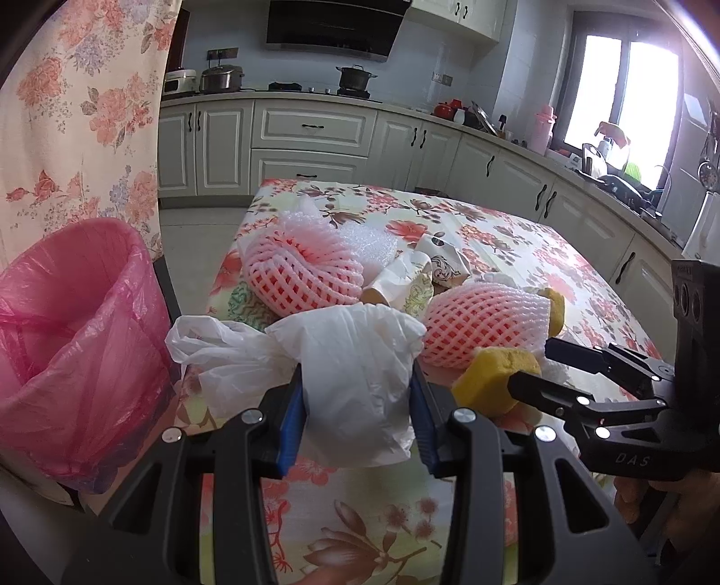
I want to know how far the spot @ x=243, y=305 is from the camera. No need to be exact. Around 23 centimeters.
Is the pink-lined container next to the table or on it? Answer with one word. Next
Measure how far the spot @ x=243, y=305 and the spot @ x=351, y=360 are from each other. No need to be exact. Close to 16 centimeters.
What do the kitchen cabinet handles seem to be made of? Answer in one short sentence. They seem to be made of dark metal.
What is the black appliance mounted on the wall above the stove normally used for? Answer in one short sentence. It is normally used to draw away smoke and steam from cooking.
